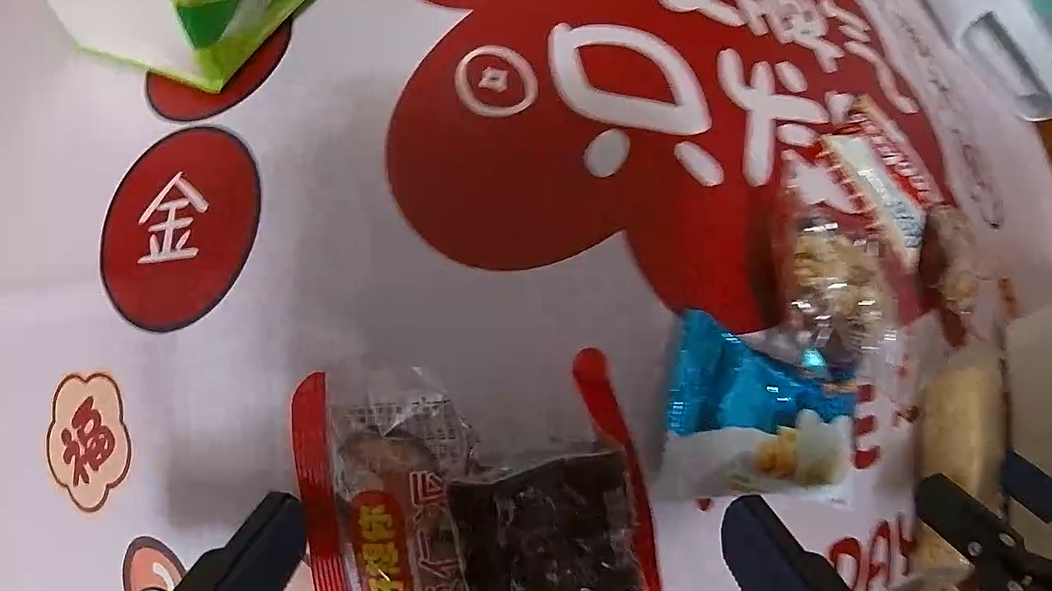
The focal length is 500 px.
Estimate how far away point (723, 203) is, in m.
0.149
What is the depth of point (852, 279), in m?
0.118
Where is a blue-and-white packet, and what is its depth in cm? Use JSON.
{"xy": [744, 424], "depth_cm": 11.9}
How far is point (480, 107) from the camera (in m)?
0.136
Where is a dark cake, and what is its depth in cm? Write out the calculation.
Location: (479, 522)
Opposite edges: (460, 551), (631, 520)
Size in the image = √((631 − 460)² + (551 − 520)²) = 174 px
True size ≈ 3.7 cm
Depth = focal length × true size ÷ size in the image = 500 × 3.7 ÷ 174 = 10.6 cm
